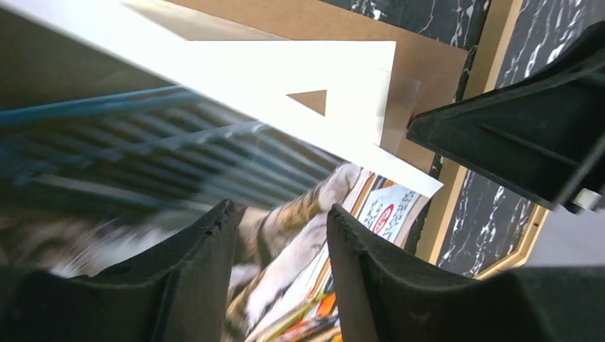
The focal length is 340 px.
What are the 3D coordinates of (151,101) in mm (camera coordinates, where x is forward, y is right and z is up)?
(128, -58, 27)

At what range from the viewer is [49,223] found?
4.78 inches

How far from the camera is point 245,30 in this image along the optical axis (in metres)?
0.14

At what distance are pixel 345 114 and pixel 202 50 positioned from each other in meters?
0.09

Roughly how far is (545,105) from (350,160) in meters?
0.10

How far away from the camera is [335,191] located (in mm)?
217

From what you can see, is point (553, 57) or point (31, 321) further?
point (553, 57)

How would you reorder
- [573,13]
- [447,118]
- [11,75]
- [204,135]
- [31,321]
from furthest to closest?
1. [573,13]
2. [447,118]
3. [204,135]
4. [11,75]
5. [31,321]

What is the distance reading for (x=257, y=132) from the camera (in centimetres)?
16.4

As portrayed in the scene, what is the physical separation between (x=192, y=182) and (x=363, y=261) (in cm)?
9.5

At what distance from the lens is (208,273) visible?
0.09 metres

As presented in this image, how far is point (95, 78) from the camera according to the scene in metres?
0.11

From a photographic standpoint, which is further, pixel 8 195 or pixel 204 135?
pixel 204 135

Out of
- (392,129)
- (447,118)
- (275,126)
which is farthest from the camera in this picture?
(392,129)

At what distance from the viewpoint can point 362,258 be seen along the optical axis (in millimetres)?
86

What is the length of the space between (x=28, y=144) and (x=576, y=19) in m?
0.48

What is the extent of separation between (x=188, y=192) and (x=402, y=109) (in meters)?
0.15

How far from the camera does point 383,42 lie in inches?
7.76

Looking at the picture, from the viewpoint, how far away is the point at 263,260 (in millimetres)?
201

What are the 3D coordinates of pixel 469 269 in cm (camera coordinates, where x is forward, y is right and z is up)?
(45.4, 21.8, -12.9)

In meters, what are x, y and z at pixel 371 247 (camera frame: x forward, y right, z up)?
(0.095, 0.019, -0.021)

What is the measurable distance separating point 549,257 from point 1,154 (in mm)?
808

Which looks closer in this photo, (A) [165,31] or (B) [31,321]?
(B) [31,321]
